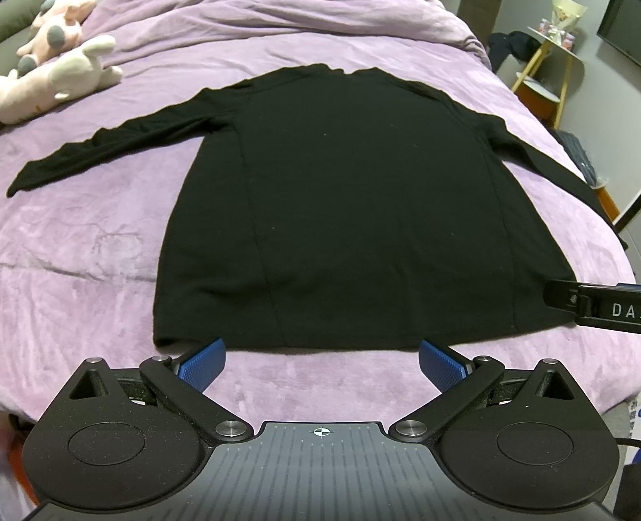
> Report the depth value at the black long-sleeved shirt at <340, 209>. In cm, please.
About 31.0 centimeters
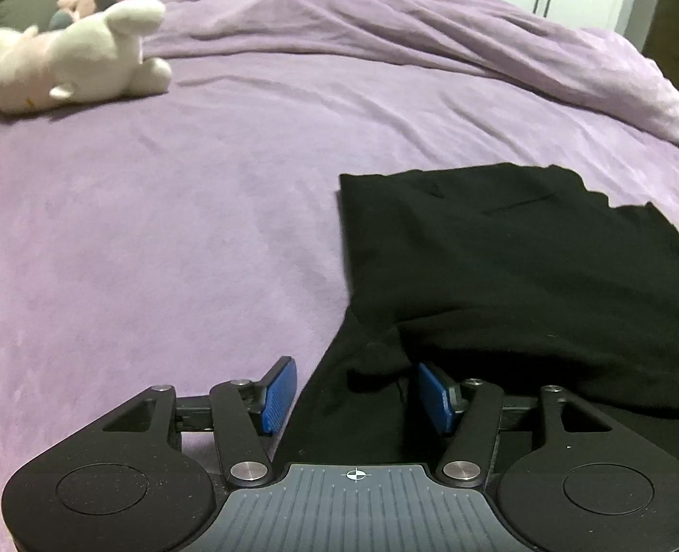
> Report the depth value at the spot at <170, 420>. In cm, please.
About 7.7 centimeters
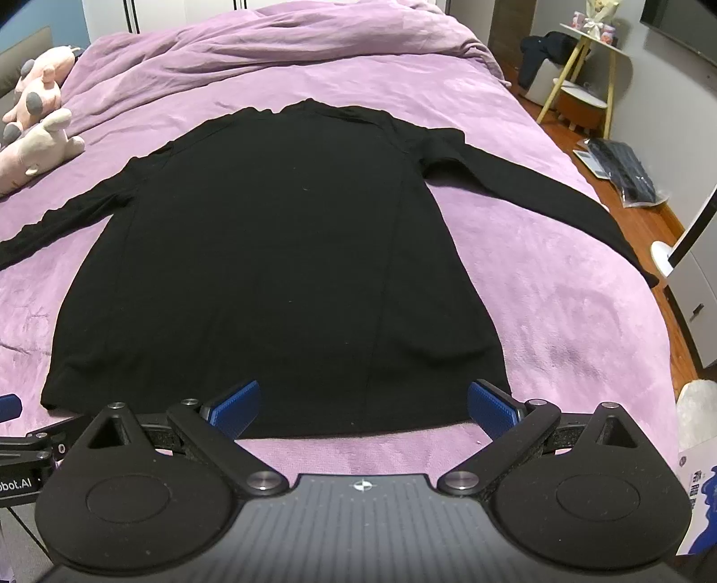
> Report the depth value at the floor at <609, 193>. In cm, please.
About 125.3 centimeters
